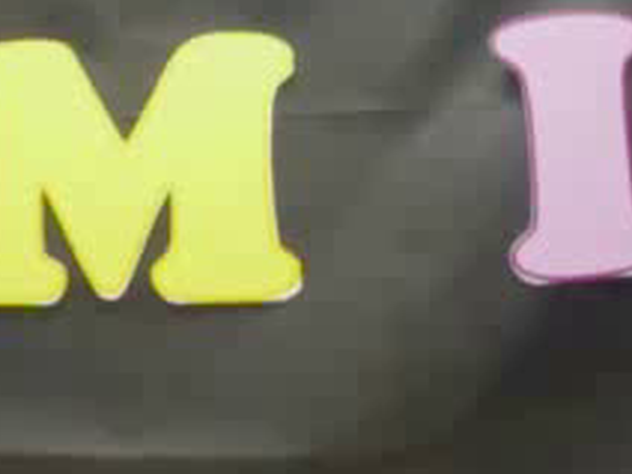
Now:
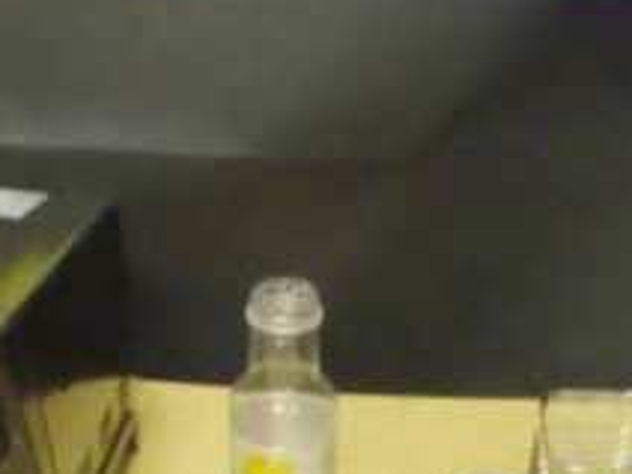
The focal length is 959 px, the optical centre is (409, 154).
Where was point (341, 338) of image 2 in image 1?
out of view
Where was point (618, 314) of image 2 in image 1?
out of view
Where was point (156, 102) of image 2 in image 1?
[227, 412]
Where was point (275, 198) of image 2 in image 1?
out of view
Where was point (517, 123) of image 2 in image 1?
[531, 403]
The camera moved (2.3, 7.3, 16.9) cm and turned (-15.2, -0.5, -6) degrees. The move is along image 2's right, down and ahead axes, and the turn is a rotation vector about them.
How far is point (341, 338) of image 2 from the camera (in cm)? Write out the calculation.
In image 1: out of view, so can't triangulate
Depth by eye: about 84.3 cm
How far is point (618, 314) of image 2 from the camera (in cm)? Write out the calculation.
In image 1: out of view, so can't triangulate
Depth by eye: about 85.1 cm
